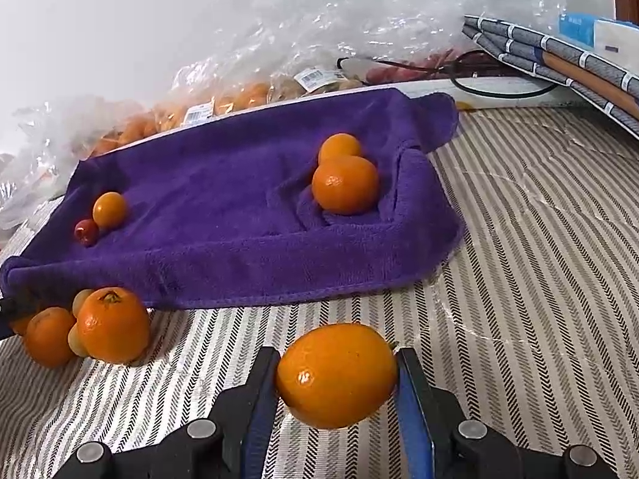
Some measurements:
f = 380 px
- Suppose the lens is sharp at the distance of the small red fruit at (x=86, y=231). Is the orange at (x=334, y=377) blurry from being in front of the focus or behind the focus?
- in front of the focus
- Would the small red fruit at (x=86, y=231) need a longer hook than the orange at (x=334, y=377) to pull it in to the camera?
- yes
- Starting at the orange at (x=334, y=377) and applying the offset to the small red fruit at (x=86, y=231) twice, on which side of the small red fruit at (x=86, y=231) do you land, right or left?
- left
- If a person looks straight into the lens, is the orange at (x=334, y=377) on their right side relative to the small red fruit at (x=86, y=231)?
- no
